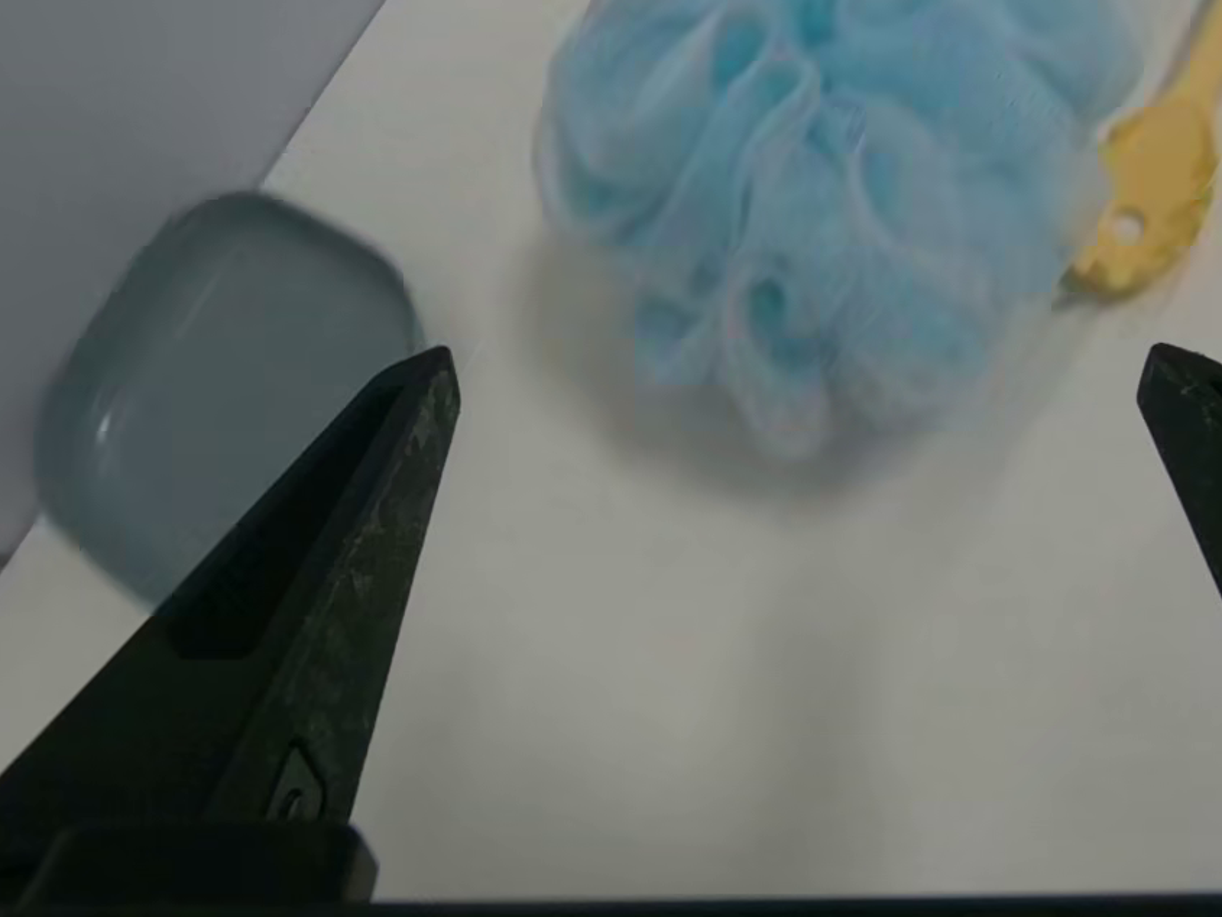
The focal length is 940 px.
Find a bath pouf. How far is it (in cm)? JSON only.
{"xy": [823, 164], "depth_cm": 19.5}
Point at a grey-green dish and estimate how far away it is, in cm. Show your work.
Position in the image: (214, 352)
Opposite edges: (51, 523), (346, 234)
Apparent span = sqrt((346 - 51)**2 + (523 - 234)**2) = 413 px
Actual span ~ 15.5 cm
Distance from the camera = focal length * actual span / apparent span = 940 * 15.5 / 413 = 35.3 cm
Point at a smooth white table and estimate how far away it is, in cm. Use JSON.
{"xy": [728, 684], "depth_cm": 26.3}
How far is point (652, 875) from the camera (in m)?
0.25
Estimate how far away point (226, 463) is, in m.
0.33
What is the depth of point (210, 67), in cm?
33.2
